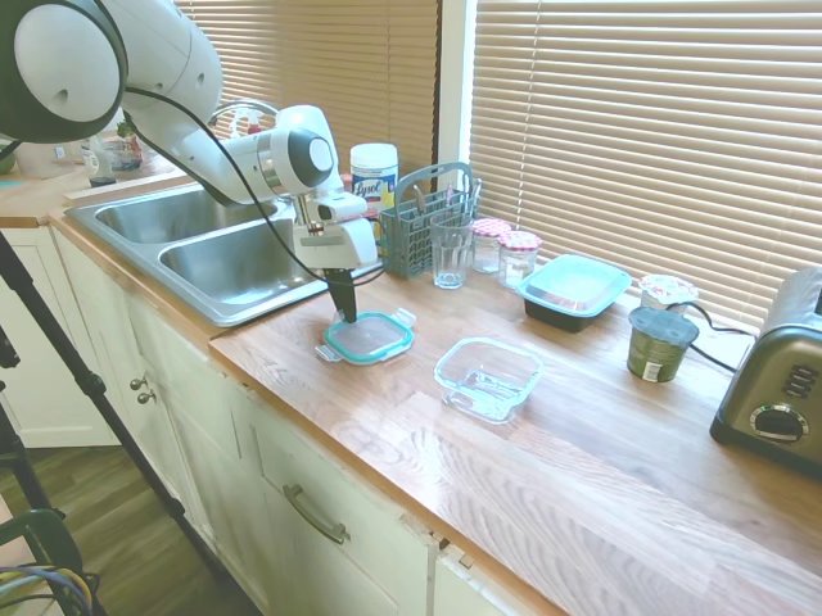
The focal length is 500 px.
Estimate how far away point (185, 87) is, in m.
0.469
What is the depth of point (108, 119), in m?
0.356
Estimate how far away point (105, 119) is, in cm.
35.3
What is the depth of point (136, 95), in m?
0.453
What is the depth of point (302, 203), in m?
0.784
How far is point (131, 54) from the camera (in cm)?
41.7
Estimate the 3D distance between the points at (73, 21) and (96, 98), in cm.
4.5
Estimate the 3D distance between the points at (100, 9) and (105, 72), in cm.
4.6
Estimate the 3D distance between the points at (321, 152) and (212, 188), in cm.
16.1
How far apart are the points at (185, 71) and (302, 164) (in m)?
0.229
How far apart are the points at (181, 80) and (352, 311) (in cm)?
47.1
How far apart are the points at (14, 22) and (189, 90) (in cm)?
19.1
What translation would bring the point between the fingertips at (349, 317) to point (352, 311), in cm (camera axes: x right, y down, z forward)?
0.6, -1.1, -1.0
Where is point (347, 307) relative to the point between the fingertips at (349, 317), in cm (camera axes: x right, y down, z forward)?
-0.2, -1.8, -2.0
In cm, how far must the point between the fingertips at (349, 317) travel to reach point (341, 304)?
2.9
